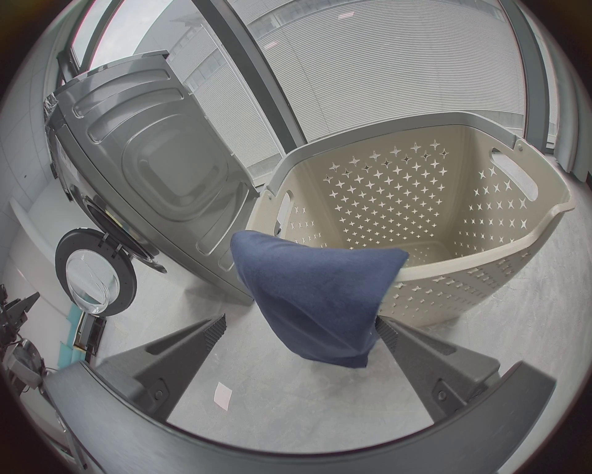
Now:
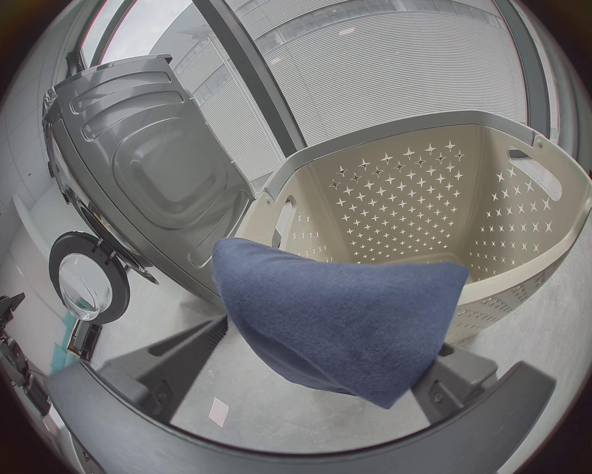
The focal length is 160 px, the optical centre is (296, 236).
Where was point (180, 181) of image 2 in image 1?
[185, 176]
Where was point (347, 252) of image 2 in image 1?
[341, 239]
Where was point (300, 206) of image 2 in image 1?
[297, 199]
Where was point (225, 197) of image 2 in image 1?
[227, 188]
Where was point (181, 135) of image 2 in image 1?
[183, 132]
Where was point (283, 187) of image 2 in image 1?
[282, 183]
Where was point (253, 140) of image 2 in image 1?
[250, 130]
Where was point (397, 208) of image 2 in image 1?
[385, 200]
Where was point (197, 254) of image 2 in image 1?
[202, 244]
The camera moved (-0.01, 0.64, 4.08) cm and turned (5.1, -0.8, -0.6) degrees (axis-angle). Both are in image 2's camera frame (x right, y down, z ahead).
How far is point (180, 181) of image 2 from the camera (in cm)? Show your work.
Same point in image 1: (185, 176)
Lens distortion: too large to triangulate
Depth by eye ~ 32.2 cm
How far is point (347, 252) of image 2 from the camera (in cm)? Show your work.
Same point in image 1: (341, 239)
Lens distortion: small
With the camera's turn undone = (341, 239) rotated by (-5.1, 0.8, 0.6) degrees = (344, 254)
Parallax in x = 344 - 347 = -3 px, too small to triangulate
Depth by eye ~ 39.9 cm
